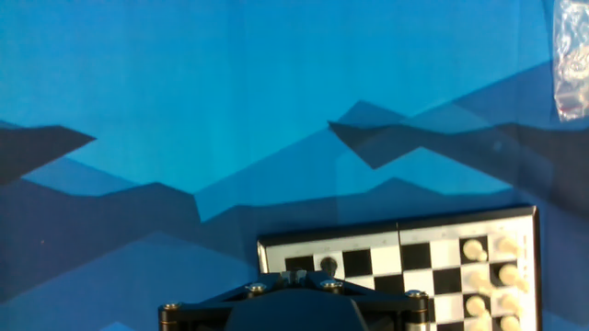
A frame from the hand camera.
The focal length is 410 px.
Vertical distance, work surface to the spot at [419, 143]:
0 mm.
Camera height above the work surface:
325 mm.
